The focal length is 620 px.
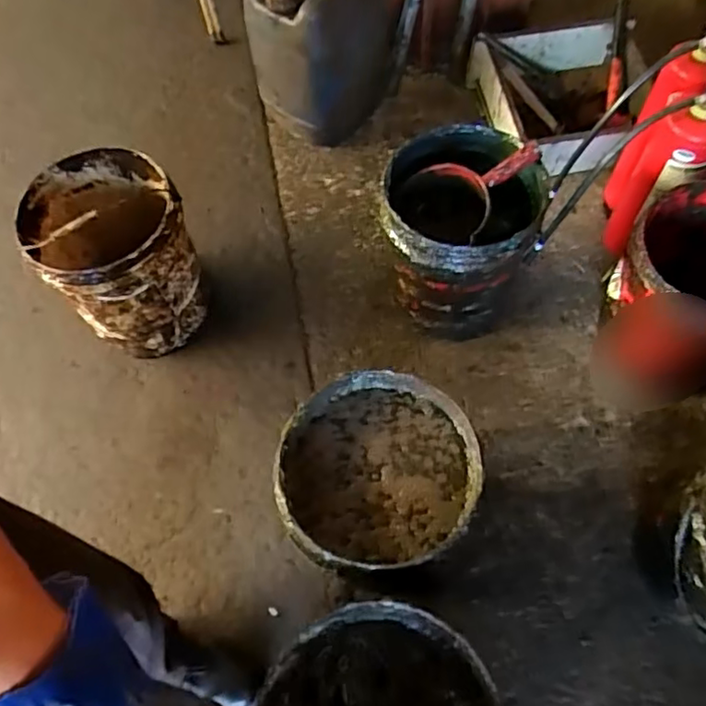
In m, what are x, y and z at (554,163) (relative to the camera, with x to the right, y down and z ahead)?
(0.530, -0.498, 1.642)

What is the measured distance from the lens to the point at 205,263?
1.66 m

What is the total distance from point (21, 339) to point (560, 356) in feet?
4.28

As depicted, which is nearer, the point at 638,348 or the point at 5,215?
the point at 638,348

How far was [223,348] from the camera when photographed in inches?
58.87

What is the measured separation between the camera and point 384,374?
1007 mm

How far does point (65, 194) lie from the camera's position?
137.4 centimetres

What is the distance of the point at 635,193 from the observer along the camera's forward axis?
1.46m

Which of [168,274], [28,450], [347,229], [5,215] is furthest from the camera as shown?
[5,215]

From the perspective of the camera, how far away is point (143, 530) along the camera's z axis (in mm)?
1269

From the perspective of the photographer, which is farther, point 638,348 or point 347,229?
point 347,229

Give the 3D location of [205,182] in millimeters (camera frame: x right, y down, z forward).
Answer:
(-408, -472, 1732)

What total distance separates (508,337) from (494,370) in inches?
4.55

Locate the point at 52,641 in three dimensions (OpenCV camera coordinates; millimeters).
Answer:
(-201, 193, 418)

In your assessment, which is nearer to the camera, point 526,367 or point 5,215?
point 526,367

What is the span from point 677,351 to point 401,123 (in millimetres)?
989

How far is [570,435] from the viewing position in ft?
4.42

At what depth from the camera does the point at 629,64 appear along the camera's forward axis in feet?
5.80

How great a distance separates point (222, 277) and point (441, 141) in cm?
70.2

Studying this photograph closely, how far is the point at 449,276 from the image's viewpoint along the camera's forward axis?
1.19 meters

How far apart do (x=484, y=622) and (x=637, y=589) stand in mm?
304

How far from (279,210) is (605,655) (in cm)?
126.9

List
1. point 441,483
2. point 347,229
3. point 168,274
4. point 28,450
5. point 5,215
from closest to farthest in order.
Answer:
1. point 441,483
2. point 168,274
3. point 28,450
4. point 347,229
5. point 5,215
